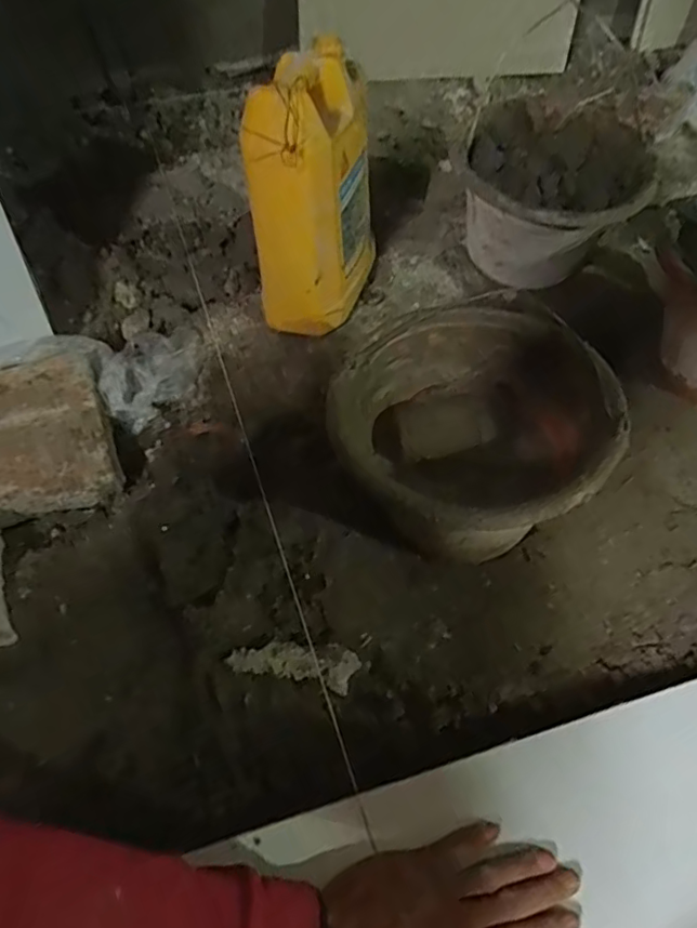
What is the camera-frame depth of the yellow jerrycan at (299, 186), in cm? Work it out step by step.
Edges: (296, 51), (317, 337)
True size across the view ≈ 35.4 cm
Apparent size = sqrt((317 - 296)^2 + (337 - 51)^2) = 287 px
Focal length ≈ 610 px
Distance = focal length * true size / apparent size = 610 * 35.4 / 287 = 75.2 cm
